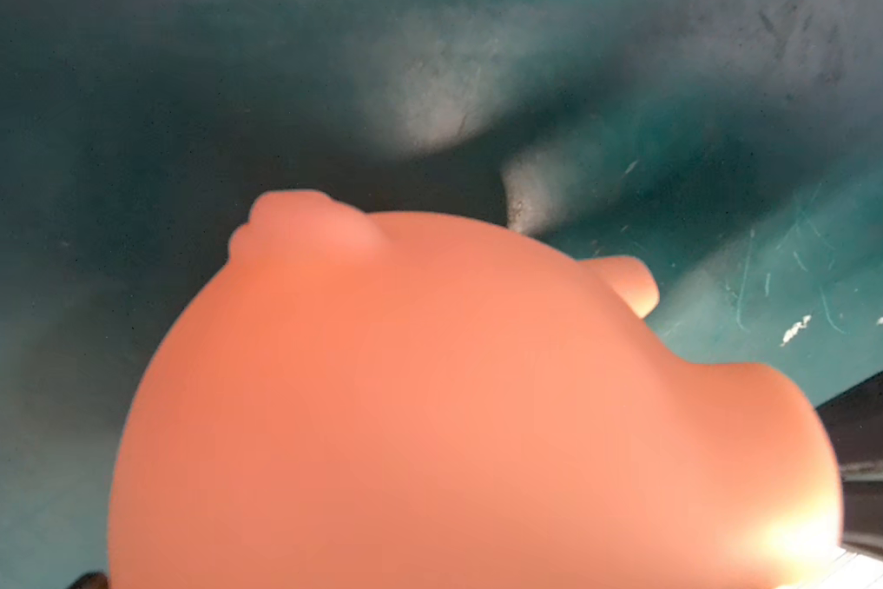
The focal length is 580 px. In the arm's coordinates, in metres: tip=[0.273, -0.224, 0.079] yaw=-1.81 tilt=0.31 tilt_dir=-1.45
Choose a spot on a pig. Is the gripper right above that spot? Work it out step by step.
Pig: at (432, 450)
Going straight down, the gripper lands at: (403, 551)
Offset right in the picture ≈ 0.002 m
Offset up in the picture ≈ 0.025 m
Picture right, in the arm's axes = (cos(yaw), sin(yaw)) = (cos(-1.81), sin(-1.81)) = (-0.237, -0.972)
Picture up, in the arm's axes = (-sin(yaw), cos(yaw)) = (0.972, -0.237)
Move = offset right × picture right + offset up × picture up = 0.002 × (-0.237, -0.972) + 0.025 × (0.972, -0.237) = (0.024, -0.008) m
Target = tip + move = (0.273, -0.224) + (0.024, -0.008) = (0.297, -0.232) m
Length of the move = √(0.024² + (-0.008)²) = 0.025 m
Lined up (within 0.02 m)? 0.025 ≥ 0.02, so no
